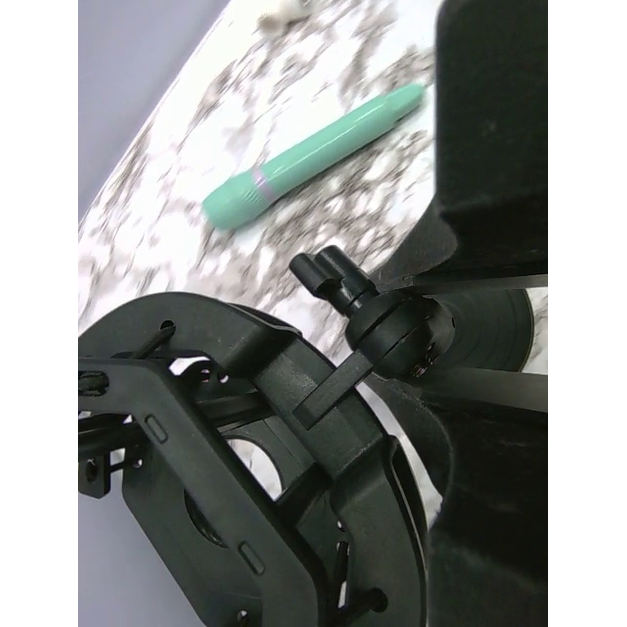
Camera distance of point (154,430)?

I'd say 8.3cm.

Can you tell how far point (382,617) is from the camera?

That's 8.5cm.

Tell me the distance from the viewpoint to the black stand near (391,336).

The camera is 9.9cm from the black stand near (391,336).

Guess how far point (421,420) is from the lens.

Roughly 8.5cm.

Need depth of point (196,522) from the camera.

Around 11.4cm.

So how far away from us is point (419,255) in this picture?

8.6cm.

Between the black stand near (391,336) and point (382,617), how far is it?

Roughly 6.4cm in a straight line.

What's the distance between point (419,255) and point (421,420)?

Around 3.7cm, point to point.

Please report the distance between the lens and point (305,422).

Point (305,422) sits about 10.1cm away.

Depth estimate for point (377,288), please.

Around 11.8cm.

